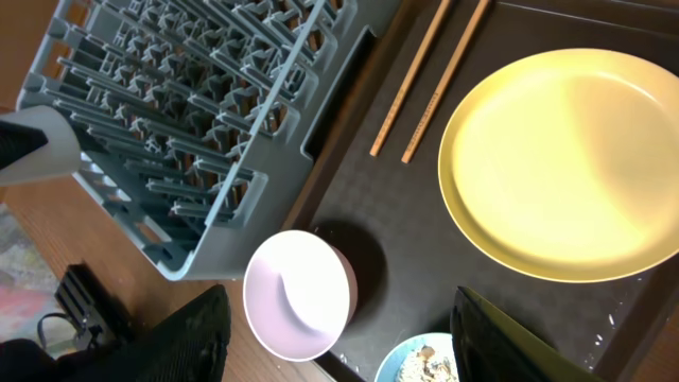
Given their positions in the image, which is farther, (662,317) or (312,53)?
(312,53)

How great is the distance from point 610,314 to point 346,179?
0.25 metres

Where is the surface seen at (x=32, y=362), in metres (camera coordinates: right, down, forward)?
(-0.329, 0.187, 0.370)

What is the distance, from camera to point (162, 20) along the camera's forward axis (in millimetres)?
532

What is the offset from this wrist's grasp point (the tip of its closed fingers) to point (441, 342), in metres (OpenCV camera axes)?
(0.086, 0.090, 0.185)

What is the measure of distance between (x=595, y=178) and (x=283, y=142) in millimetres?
269

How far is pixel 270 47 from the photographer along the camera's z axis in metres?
0.43

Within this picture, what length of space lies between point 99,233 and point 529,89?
0.64 meters

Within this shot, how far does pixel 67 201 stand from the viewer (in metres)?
0.62

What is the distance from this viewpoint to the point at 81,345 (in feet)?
1.60

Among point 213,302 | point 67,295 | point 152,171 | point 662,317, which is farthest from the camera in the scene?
point 67,295

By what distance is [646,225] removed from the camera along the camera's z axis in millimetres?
245

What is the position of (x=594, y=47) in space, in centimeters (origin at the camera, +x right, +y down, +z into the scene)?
(21.5, -11.8, 28.4)

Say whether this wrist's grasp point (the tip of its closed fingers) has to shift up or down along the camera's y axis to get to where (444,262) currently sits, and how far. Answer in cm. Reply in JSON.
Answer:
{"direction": "down", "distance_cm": 3.1}

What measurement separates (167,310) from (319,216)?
0.27 meters

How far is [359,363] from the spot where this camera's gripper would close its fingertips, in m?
0.27

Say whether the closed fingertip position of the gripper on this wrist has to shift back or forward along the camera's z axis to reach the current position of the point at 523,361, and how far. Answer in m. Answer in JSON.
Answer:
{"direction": "back", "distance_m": 0.035}

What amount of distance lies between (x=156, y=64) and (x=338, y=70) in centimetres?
34.4

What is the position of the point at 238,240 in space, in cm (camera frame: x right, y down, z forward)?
(-10.1, 5.2, 35.5)

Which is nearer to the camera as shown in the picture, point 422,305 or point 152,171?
point 422,305

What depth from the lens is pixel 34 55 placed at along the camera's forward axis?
672 millimetres

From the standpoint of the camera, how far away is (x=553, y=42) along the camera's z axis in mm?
298

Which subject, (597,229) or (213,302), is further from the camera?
(597,229)

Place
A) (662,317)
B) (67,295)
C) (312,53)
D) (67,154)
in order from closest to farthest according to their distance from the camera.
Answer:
(662,317), (312,53), (67,154), (67,295)

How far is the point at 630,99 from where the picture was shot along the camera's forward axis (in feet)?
0.85

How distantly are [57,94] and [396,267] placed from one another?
24.26 inches

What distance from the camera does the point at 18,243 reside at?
27.51 inches
